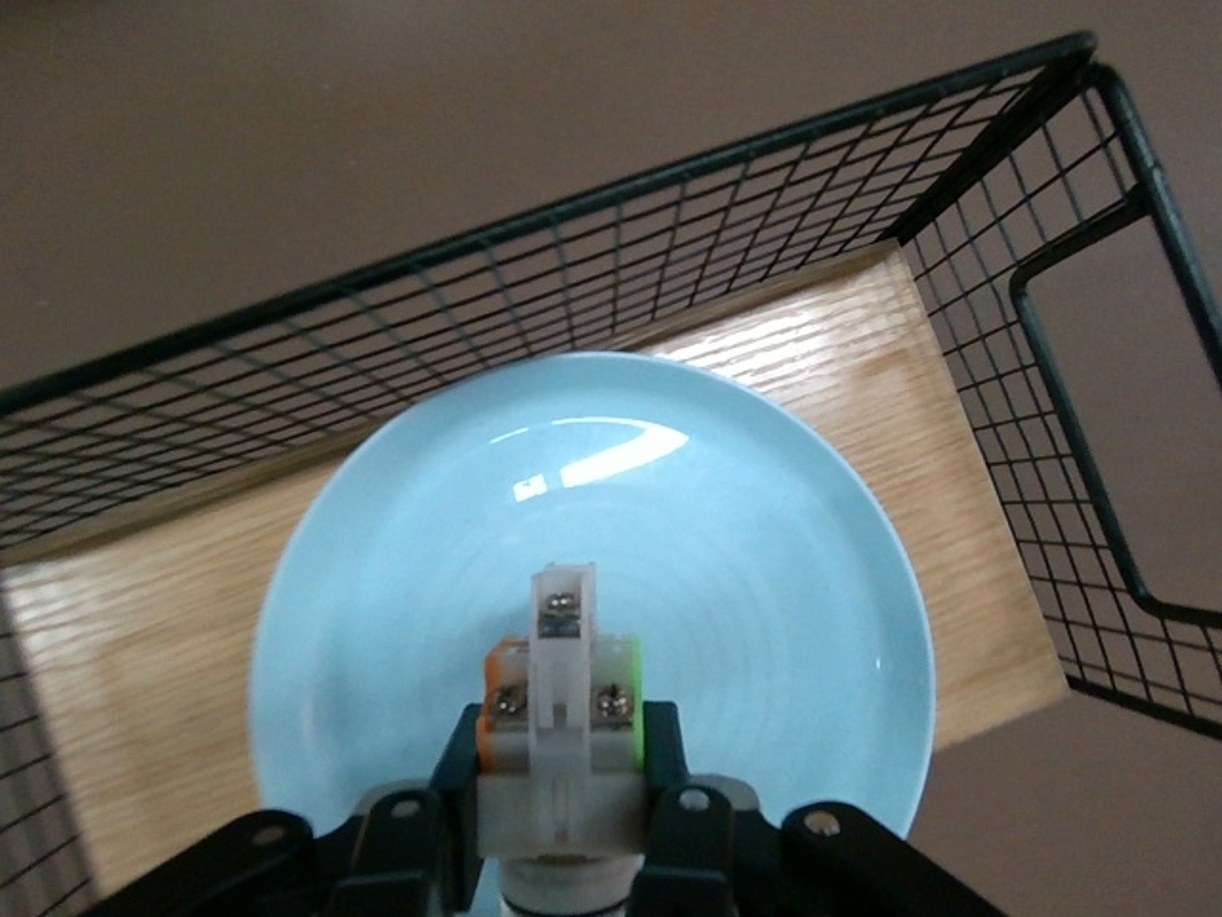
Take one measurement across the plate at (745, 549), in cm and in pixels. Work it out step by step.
Physical size ≈ 17.6 cm
Edge pixels: (268, 592), (919, 594)
Size in pixels = √((919 - 268)² + (594 - 592)²) = 651 px
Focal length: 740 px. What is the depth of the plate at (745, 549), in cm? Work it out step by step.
Distance = focal length · physical size / size in pixels = 740 · 17.6 / 651 = 20.0 cm
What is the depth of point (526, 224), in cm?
12.7
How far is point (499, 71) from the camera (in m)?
0.39
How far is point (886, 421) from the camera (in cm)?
22.5
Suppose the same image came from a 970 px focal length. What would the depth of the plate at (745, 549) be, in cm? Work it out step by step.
Distance = focal length · physical size / size in pixels = 970 · 17.6 / 651 = 26.2 cm
